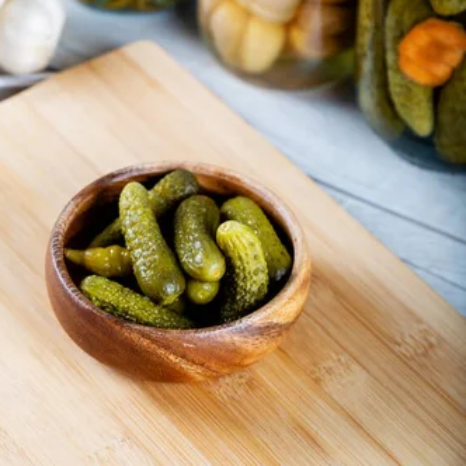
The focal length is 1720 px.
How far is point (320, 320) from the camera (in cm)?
77.3
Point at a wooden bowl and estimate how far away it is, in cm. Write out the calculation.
Location: (171, 341)
Endpoints: (48, 282), (303, 299)
Size in pixels = √((303 − 48)² + (299 − 282)²) = 256 px
Physical size ≈ 10.6 cm
Depth = focal length × physical size / size in pixels = 1720 × 10.6 / 256 = 71.2 cm
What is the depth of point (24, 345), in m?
0.757
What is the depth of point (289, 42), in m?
0.893
